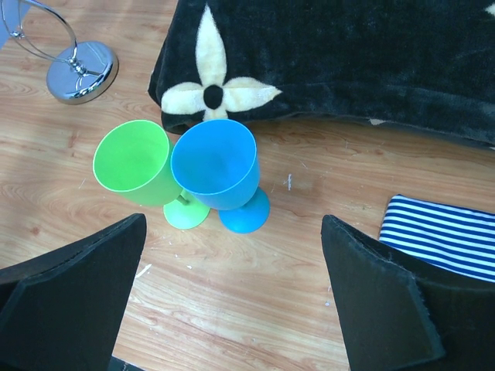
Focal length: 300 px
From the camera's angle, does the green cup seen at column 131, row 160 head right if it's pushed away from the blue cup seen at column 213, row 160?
no
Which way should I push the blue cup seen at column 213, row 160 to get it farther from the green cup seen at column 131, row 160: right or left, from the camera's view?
right
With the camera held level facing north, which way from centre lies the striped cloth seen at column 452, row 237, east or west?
east
